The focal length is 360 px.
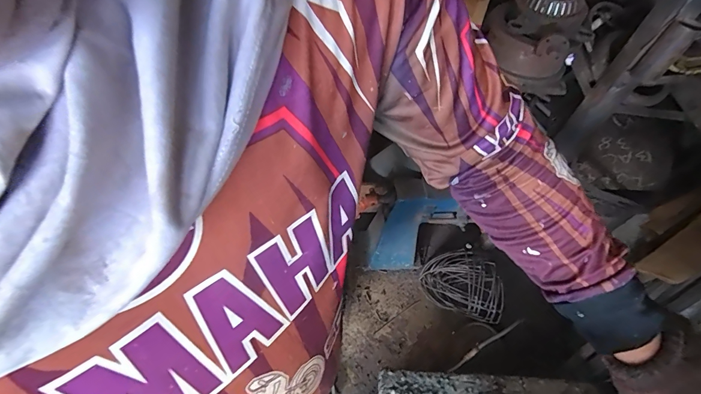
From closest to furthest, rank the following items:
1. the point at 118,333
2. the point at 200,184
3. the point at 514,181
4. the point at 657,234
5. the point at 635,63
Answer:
the point at 200,184
the point at 118,333
the point at 514,181
the point at 635,63
the point at 657,234

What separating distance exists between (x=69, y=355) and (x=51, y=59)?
0.142m

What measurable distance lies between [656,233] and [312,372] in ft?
3.225

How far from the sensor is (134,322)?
19.2cm

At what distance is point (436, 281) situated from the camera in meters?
1.365

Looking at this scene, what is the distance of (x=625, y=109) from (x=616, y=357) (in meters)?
0.745

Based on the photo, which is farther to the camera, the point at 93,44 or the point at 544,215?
the point at 544,215

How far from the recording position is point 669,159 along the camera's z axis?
1.002 meters

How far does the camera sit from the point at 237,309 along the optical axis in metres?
0.232

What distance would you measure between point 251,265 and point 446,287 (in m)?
1.230

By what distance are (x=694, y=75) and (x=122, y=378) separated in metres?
1.173

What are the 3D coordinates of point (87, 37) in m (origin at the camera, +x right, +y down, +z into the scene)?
(-0.086, -0.052, 0.117)

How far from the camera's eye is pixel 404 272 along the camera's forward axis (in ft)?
4.608

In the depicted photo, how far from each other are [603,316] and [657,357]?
49 millimetres

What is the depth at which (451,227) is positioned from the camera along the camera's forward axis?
1.494m

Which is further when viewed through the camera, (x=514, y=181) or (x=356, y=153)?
(x=514, y=181)

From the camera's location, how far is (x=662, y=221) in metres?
0.885

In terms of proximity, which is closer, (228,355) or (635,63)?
(228,355)

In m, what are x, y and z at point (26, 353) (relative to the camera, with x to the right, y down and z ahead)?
(-0.127, 0.061, 0.141)

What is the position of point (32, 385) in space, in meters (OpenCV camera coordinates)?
(-0.153, 0.091, 0.173)

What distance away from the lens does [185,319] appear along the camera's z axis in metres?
0.211

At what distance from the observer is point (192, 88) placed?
0.478 ft

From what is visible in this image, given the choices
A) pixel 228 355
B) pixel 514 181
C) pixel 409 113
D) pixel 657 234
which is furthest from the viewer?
pixel 657 234
